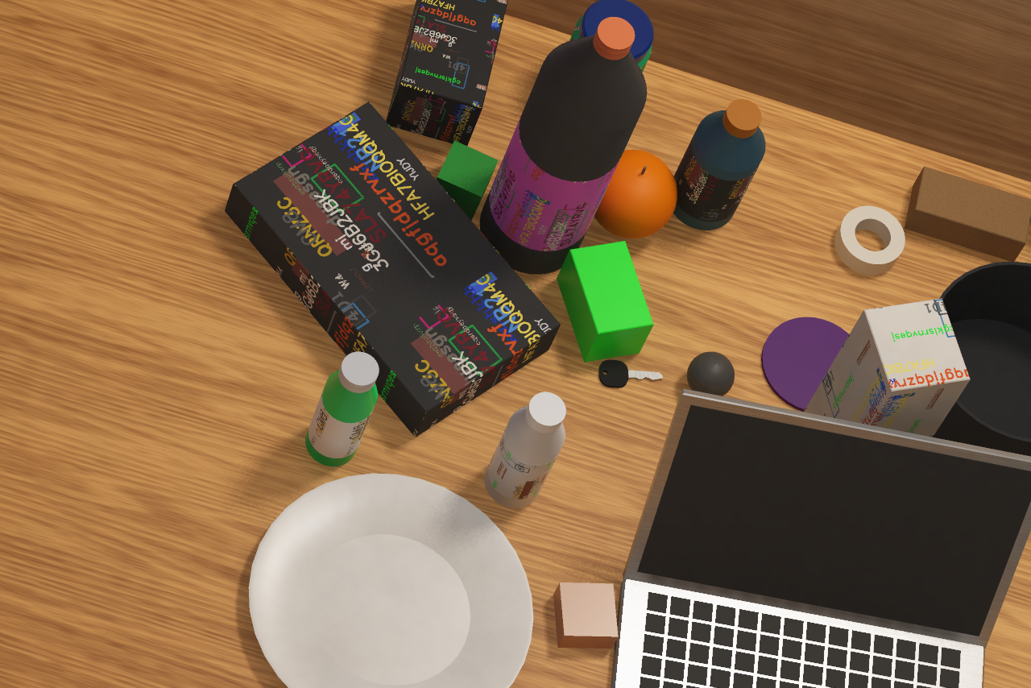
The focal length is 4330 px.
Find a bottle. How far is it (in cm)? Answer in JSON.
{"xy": [527, 451], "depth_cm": 343.7}
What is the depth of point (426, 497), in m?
3.490
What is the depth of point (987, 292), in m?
3.656
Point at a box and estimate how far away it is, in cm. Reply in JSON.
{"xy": [391, 267], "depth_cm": 354.7}
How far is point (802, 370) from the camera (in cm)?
363.4
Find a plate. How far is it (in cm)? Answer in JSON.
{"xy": [389, 590], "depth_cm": 345.4}
